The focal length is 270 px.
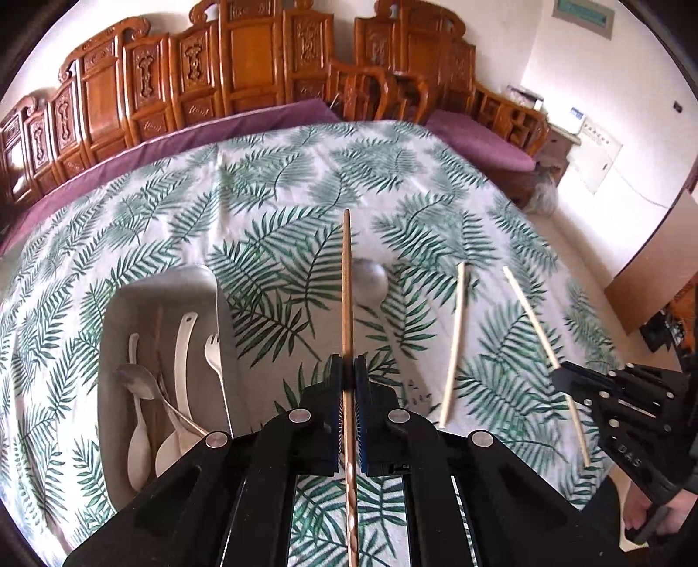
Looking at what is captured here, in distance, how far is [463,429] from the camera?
20.1 centimetres

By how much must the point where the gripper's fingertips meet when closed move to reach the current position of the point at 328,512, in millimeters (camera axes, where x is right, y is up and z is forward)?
(-15, -130, 26)

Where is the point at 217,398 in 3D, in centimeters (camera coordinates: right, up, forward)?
(-11.1, -8.6, 19.6)

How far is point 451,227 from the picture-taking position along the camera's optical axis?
35.0 centimetres

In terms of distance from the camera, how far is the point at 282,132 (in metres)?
0.485

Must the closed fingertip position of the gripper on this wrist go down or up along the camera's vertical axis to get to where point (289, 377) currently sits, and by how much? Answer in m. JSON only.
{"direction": "down", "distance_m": 0.034}

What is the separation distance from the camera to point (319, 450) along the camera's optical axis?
70 mm

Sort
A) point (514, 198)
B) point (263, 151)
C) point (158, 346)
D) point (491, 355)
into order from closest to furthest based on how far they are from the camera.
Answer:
point (158, 346)
point (491, 355)
point (263, 151)
point (514, 198)

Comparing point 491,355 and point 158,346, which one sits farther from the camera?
point 491,355

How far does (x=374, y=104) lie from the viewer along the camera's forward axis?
666 mm

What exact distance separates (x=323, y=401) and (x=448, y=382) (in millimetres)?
173

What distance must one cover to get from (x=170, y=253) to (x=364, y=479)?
32.6 centimetres

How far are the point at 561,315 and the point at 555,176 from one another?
1.544m

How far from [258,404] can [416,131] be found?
2.183 feet

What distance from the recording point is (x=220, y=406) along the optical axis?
0.193 metres

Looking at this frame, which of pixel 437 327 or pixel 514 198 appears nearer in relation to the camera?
pixel 437 327

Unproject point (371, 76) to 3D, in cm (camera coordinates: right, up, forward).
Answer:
(6.8, 65.1, 59.5)

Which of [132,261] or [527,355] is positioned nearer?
[527,355]

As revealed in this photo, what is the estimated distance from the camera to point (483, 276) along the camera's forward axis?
0.996 ft

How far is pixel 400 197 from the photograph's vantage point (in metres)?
0.375

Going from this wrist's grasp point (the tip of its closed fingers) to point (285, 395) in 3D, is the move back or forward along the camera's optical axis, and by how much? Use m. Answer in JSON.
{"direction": "forward", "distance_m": 0.078}

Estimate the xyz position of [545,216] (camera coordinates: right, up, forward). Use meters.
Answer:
(1.288, 0.526, 1.348)

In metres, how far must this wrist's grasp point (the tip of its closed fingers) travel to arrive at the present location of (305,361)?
0.106

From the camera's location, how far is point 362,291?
26.7 centimetres

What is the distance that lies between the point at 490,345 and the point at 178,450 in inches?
12.07

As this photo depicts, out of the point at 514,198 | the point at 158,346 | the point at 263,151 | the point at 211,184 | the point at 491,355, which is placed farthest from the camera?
the point at 514,198

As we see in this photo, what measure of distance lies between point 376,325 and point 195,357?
17.4 centimetres
